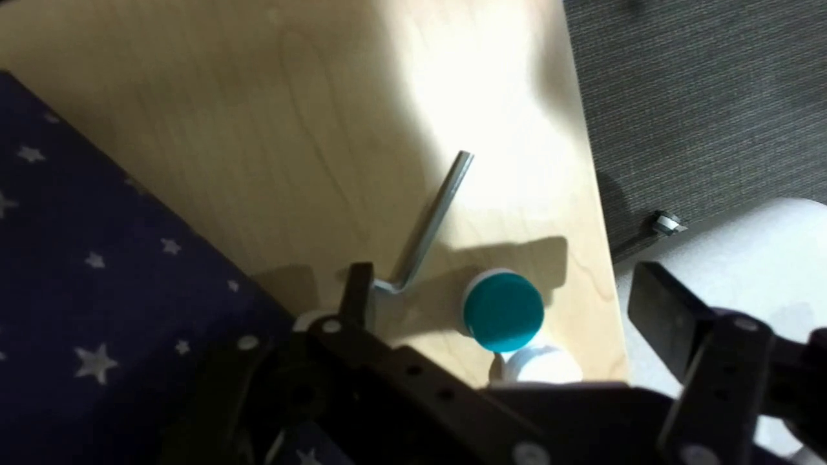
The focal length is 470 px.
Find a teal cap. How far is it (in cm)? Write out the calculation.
Position in the image: (504, 310)
Endpoints: (473, 281), (531, 339)
Size in pixels = sqrt((531 - 473)^2 + (339 - 281)^2) = 82 px
Real size: about 3.2 cm
Distance = focal length * real size / size in pixels = 470 * 3.2 / 82 = 18.3 cm
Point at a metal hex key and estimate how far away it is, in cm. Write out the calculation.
Position in the image: (426, 233)
Endpoints: (386, 291), (470, 163)
Size in pixels = sqrt((470 - 386)^2 + (291 - 163)^2) = 153 px
Real size: about 5.8 cm
Distance = focal length * real size / size in pixels = 470 * 5.8 / 153 = 17.8 cm
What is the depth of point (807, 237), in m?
0.603
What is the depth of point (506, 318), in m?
0.179
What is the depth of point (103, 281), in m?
0.113
